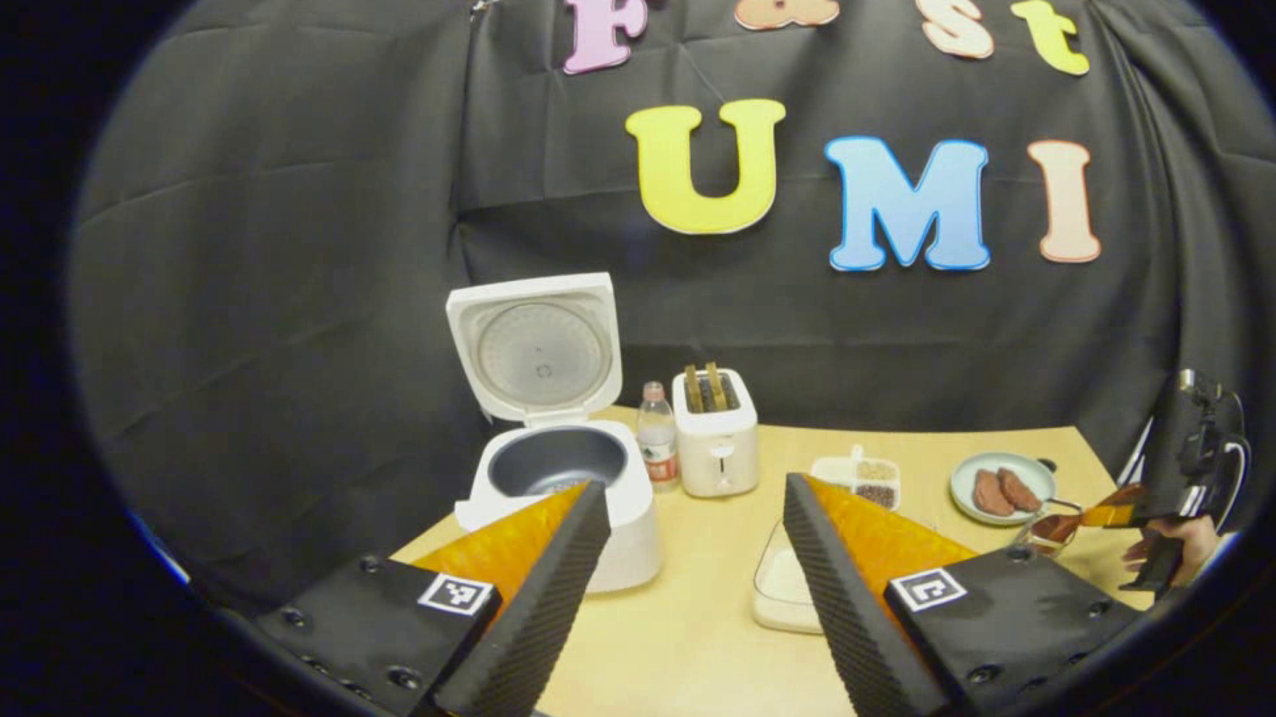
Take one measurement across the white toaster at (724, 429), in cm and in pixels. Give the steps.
Physical span: about 12.7 cm
Opposite edges: (678, 435), (758, 426)
Span in the image = sqrt((758 - 678)^2 + (435 - 426)^2) = 81 px
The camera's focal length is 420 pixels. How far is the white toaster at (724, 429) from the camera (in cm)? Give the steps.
Distance = focal length * physical span / span in the image = 420 * 12.7 / 81 = 65.9 cm
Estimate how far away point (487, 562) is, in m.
0.080
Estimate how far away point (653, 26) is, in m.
0.843
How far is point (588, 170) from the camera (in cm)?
95.5
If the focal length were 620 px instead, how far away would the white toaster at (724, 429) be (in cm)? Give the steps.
Distance = focal length * physical span / span in the image = 620 * 12.7 / 81 = 97.2 cm
